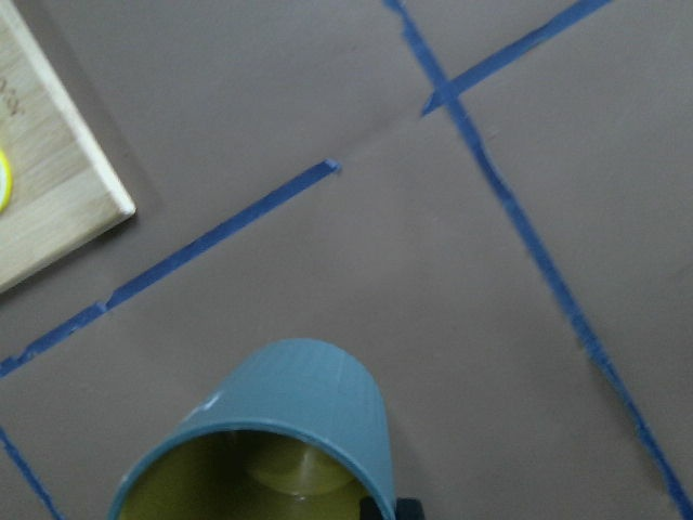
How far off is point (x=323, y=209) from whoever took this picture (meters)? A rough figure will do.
0.32

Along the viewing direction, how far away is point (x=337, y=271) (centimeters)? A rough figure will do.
33

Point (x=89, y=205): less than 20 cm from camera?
nope

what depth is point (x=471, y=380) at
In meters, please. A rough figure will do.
0.33

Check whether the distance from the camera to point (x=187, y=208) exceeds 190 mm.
yep

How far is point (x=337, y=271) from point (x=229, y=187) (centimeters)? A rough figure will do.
9

